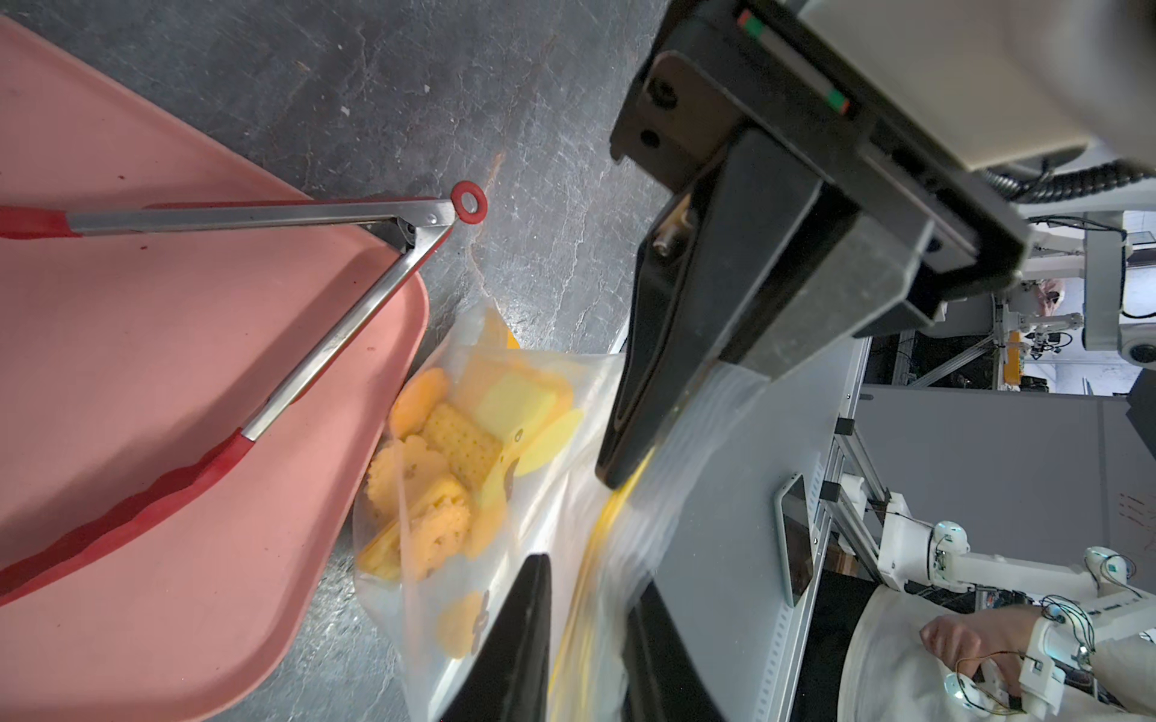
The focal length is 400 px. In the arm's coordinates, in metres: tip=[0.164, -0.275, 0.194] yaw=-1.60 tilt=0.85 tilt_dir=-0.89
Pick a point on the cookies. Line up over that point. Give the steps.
Cookies: at (425, 476)
Spot straight below the gripper: (582, 578)
Offset right in the image ≈ 0.009 m (measured parallel to the ground, though from here the point appears left of the landing spot)
Offset up in the image ≈ -0.003 m
Image right, in the arm's axes = (cos(yaw), sin(yaw)) = (cos(-1.60), sin(-1.60)) = (-0.029, -1.000)
Image up, in the arm's axes = (-sin(yaw), cos(yaw)) = (1.000, -0.029)
Move = offset right × image right + offset up × image up = 0.009 × (-0.029, -1.000) + (-0.003) × (1.000, -0.029) = (-0.003, -0.009) m
New position = tip + move = (0.164, -0.275) + (-0.003, -0.009) = (0.161, -0.284) m
Distance to move = √((-0.003)² + (-0.009)²) = 0.009 m
Lined up before moving (within 0.02 m)? 0.009 < 0.02, so yes
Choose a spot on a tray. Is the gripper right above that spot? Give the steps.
Tray: at (156, 375)
Spot straight below the gripper: (582, 578)
Offset right in the image ≈ -0.089 m
Offset up in the image ≈ 0.044 m
Image right, in the arm's axes = (cos(yaw), sin(yaw)) = (cos(-1.60), sin(-1.60)) = (-0.029, -1.000)
Image up, in the arm's axes = (-sin(yaw), cos(yaw)) = (1.000, -0.029)
Move = offset right × image right + offset up × image up = -0.089 × (-0.029, -1.000) + 0.044 × (1.000, -0.029) = (0.047, 0.088) m
New position = tip + move = (0.164, -0.275) + (0.047, 0.088) = (0.211, -0.187) m
Distance to move = √(0.047² + 0.088²) = 0.100 m
Lined up (within 0.02 m)? 0.100 ≥ 0.02, so no
